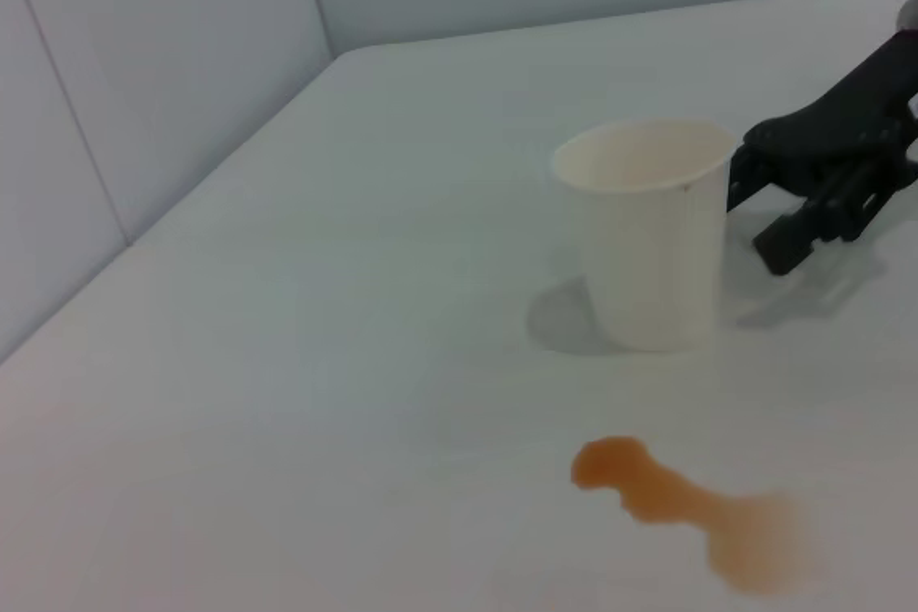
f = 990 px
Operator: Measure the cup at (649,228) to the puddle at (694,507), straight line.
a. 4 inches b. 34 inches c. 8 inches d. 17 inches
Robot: a
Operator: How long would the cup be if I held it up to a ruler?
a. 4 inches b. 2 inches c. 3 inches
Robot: a
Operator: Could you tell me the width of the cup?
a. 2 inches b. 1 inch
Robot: a
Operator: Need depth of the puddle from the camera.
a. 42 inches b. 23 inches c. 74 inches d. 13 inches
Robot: d
